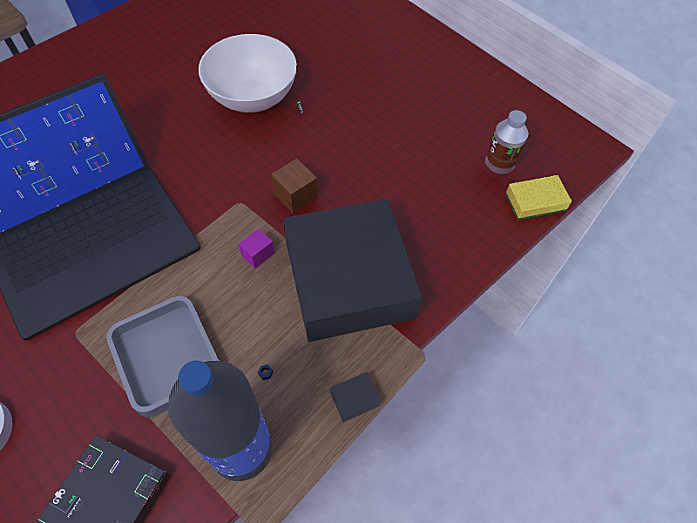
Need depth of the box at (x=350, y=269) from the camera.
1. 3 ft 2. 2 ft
1
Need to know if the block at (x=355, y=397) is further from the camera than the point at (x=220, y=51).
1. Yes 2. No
2
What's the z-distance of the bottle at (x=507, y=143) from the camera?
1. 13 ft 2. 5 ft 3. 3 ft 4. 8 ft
3
